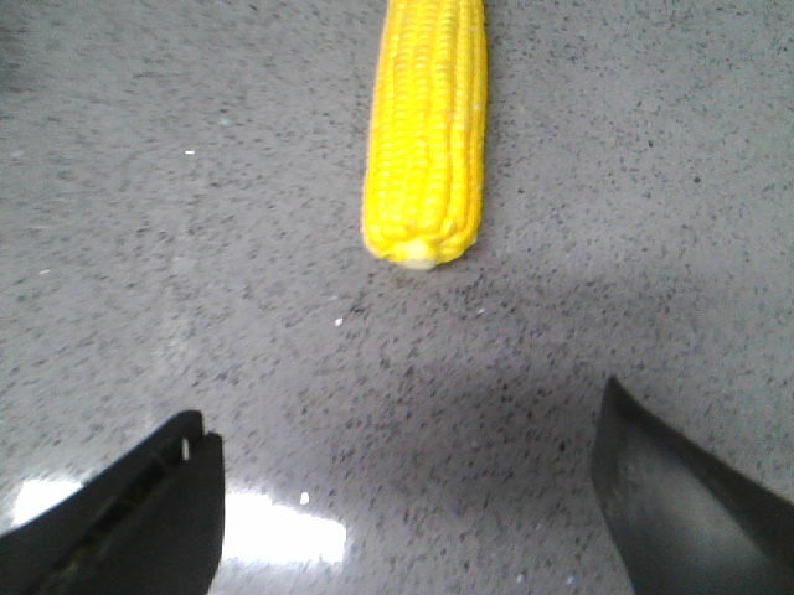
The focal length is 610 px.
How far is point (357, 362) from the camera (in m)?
0.266
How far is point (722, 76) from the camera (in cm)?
30.6
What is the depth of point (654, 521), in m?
0.092
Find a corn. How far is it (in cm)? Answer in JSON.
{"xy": [423, 185], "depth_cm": 23.6}
